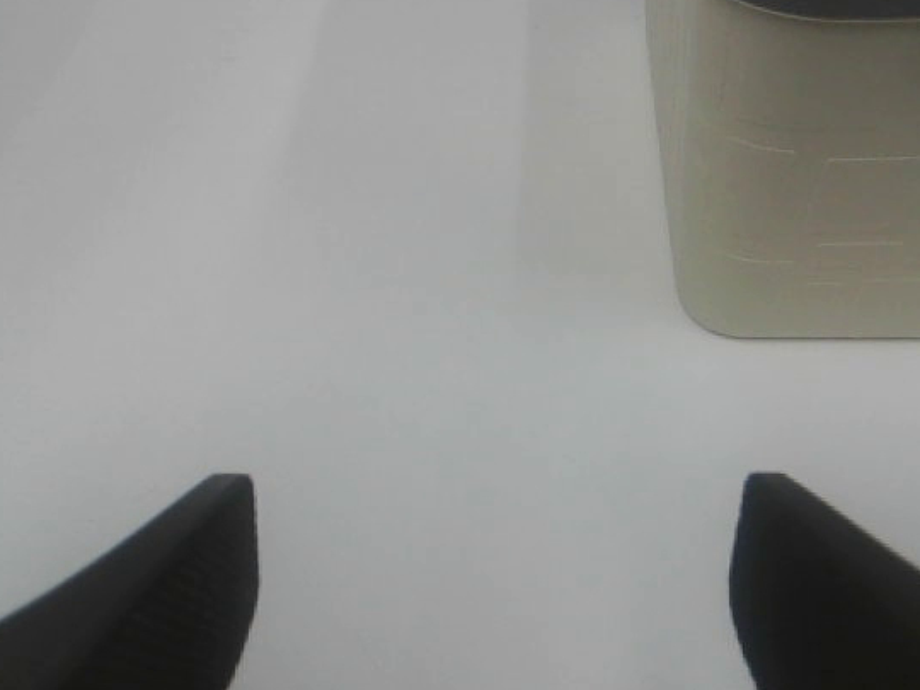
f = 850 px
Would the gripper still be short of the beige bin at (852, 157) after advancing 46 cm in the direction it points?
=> No
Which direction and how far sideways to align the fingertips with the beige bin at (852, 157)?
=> Right: 146 mm
